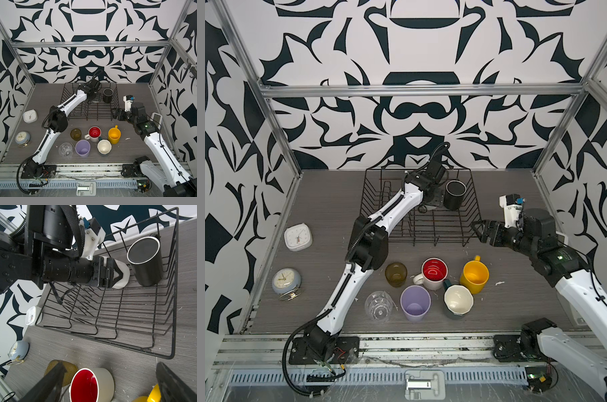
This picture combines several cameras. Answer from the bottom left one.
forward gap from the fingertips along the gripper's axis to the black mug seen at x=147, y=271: 223 mm
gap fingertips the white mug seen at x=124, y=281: 276 mm
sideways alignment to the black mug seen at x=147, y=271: Right 98 mm
